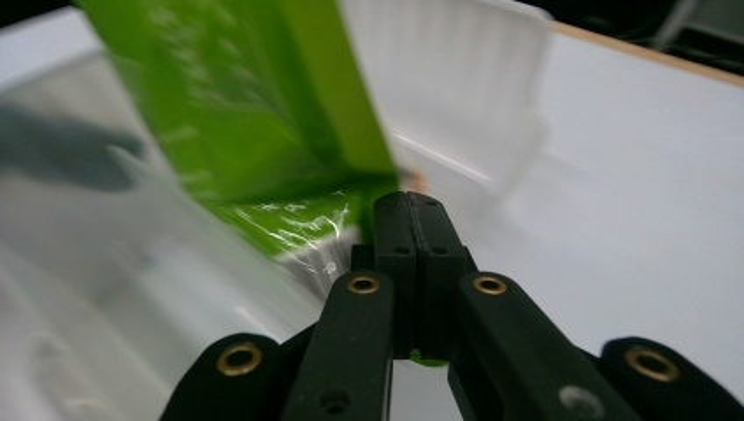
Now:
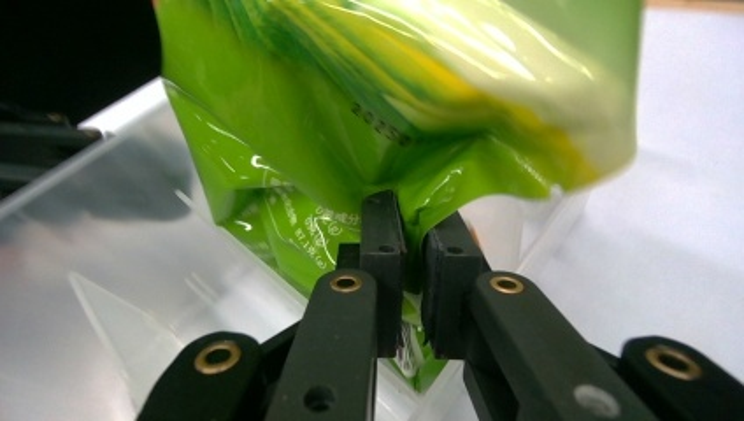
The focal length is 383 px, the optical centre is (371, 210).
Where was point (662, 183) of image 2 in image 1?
[567, 190]
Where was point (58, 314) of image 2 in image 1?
out of view
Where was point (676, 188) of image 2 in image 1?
[577, 196]
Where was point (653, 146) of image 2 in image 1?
[562, 158]
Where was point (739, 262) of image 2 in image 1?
[616, 258]
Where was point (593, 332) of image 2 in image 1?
hidden
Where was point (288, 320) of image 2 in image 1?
[225, 294]
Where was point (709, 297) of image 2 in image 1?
[594, 285]
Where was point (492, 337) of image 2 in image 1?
on the gripper
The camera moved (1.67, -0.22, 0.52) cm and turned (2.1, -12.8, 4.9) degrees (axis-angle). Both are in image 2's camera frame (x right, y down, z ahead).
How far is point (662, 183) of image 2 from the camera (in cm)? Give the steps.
Same point in image 1: (567, 190)
Lens distortion: small
Without the rotation = (567, 190) rotated by (-2.1, 12.8, -4.9) degrees = (688, 179)
Shift in x = 688 - 662 = 26 px
Pixels from centre = 688 - 371 = 317 px
Depth = (focal length * move right - pixels from centre * move ahead) / shift = (383 * 1.67 - 317 * 0.52) / 26 = (639.61 - 164.84) / 26 = 474.77 / 26 = 18.3 cm
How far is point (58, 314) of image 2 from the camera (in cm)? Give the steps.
Same point in image 1: out of view, so can't triangulate
Depth by eye ≈ 15.3 cm
